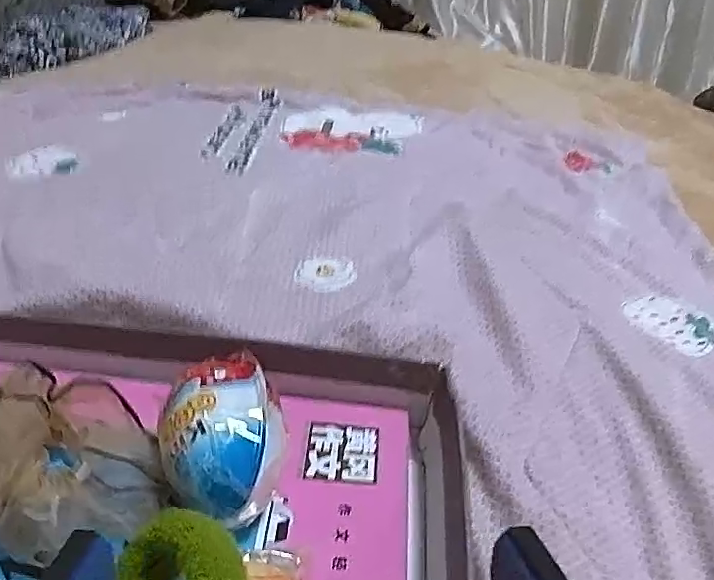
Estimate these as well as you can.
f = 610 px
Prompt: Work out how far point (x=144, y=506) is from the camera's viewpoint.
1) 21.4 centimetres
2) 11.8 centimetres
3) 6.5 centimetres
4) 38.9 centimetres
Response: 1

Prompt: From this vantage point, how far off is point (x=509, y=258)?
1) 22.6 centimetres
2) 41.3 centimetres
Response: 2

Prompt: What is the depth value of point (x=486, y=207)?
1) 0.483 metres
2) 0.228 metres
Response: 1

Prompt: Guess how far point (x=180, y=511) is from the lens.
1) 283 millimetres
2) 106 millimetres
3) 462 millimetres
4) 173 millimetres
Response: 4

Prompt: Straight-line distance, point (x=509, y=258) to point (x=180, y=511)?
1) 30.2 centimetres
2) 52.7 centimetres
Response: 1

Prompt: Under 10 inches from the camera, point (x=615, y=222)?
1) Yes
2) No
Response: 2

